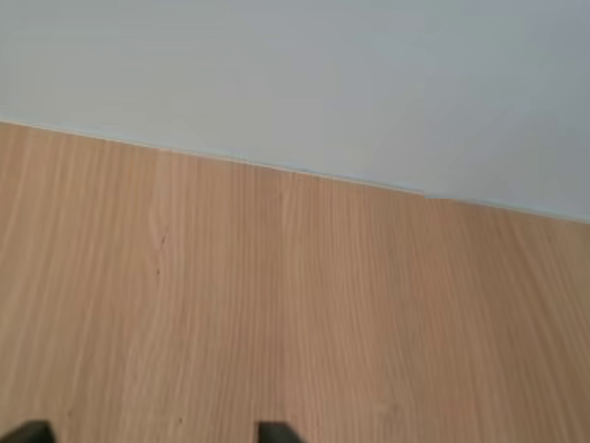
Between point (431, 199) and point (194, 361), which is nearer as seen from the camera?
point (194, 361)

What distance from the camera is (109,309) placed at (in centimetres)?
31.4

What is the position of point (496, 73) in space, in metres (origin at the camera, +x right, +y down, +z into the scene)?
(0.111, -0.082, 0.365)

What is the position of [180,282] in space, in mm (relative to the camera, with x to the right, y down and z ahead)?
(-64, 35, 337)

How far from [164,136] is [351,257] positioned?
141 mm

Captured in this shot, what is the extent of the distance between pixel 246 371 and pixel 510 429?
5.90 inches

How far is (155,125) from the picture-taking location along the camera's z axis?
38.5 cm

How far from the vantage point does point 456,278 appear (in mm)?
400

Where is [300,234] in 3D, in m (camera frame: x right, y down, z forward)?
(0.003, 0.008, 0.386)

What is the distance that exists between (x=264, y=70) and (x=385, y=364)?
180 mm

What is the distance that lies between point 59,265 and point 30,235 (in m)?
0.026

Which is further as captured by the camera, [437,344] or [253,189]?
[253,189]

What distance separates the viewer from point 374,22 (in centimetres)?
33.7

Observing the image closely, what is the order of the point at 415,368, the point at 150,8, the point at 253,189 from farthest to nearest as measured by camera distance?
the point at 253,189 → the point at 415,368 → the point at 150,8

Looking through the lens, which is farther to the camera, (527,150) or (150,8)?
(527,150)

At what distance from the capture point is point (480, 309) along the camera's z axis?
0.389 meters

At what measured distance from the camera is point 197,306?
1.085ft

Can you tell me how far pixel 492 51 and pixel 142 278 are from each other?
0.228 meters

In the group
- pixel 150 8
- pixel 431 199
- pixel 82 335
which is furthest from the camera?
pixel 431 199

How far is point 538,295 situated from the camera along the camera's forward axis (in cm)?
41.1

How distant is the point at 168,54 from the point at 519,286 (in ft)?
0.864

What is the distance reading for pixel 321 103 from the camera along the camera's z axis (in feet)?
1.235

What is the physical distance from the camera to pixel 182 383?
29.9cm
